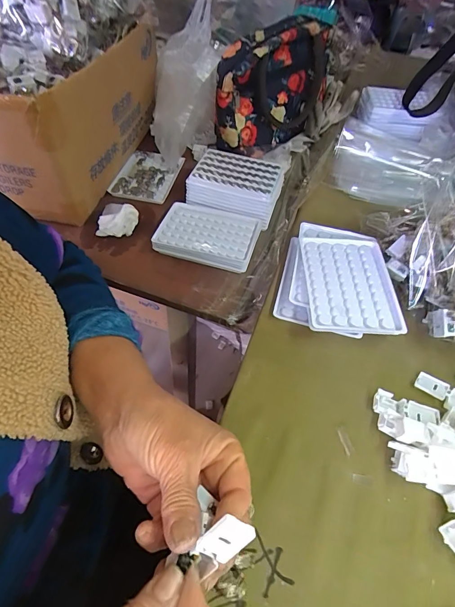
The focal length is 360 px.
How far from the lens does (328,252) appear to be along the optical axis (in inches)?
16.31

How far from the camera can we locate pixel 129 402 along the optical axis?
250mm

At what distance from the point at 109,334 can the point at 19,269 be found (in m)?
0.092

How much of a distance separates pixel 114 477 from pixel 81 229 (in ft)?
1.065

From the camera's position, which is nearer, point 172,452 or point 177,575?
point 177,575

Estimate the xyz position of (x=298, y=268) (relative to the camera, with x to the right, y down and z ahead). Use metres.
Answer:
(0.080, -0.039, 0.407)

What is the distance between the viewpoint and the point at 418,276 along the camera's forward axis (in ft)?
1.295

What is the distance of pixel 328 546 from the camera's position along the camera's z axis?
265 millimetres

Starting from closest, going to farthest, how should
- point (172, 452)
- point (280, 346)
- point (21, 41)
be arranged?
point (172, 452) → point (280, 346) → point (21, 41)

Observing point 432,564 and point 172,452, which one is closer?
point 172,452

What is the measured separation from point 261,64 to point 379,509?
57.1 cm

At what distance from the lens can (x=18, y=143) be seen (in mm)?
420

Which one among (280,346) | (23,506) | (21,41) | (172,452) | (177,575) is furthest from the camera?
(21,41)

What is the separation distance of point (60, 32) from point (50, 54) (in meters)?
0.028

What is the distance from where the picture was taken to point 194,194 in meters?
0.521

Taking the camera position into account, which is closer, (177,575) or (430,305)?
(177,575)

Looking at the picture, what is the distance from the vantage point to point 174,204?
51.8cm

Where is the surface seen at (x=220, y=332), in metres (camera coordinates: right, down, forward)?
(-0.022, 0.099, 1.208)

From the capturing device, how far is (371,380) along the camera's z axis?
13.61 inches

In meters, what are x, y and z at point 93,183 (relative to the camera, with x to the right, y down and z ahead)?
(-0.190, -0.171, 0.513)

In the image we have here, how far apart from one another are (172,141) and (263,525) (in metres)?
0.534

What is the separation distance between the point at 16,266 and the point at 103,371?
98 millimetres

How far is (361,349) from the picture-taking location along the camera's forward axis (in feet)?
1.204
